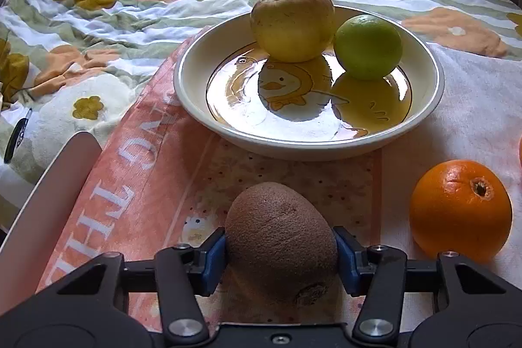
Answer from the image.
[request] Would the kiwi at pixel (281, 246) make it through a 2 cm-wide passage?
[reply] No.
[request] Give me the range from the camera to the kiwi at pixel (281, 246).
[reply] Approx. 12.2 cm.
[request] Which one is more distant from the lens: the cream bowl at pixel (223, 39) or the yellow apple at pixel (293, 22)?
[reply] The cream bowl.
